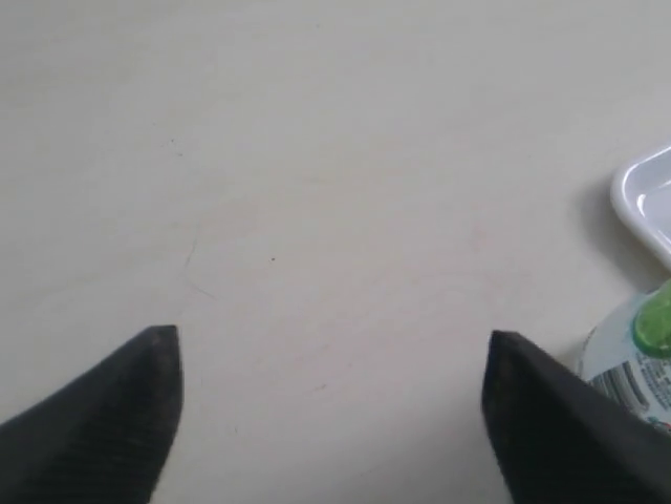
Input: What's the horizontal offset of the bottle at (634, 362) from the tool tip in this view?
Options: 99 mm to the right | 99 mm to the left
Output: 99 mm to the right
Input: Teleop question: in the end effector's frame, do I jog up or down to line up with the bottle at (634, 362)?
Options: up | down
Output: down
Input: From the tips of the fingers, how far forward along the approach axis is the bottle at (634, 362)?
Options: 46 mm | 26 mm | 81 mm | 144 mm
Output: 46 mm
